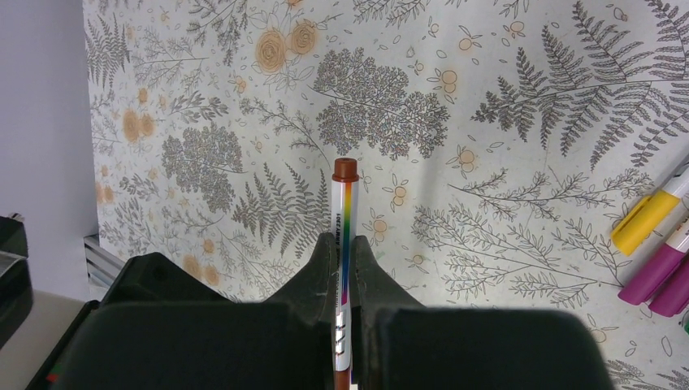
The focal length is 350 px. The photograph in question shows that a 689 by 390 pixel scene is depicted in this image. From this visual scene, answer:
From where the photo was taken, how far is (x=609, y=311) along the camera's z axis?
228 millimetres

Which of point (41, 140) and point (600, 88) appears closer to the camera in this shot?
point (600, 88)

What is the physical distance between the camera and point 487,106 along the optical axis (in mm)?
247

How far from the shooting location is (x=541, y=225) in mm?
241

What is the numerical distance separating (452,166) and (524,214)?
6.0cm

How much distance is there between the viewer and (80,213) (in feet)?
2.03

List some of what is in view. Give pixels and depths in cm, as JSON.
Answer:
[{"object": "pen", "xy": [343, 211], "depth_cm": 12.9}]

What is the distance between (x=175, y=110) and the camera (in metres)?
0.43

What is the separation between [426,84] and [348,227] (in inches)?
7.00

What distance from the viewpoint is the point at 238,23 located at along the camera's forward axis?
1.160 feet

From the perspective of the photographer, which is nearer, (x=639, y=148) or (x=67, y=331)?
(x=67, y=331)

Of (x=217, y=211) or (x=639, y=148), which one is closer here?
(x=639, y=148)

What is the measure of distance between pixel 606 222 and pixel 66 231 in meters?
0.76

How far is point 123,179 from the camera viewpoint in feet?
1.72

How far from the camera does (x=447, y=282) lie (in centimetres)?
28.4

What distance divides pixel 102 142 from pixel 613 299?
2.148 feet

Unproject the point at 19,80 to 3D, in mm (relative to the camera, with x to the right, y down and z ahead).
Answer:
(-480, -174, 509)

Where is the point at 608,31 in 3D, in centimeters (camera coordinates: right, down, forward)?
(15.4, -9.9, 20.5)
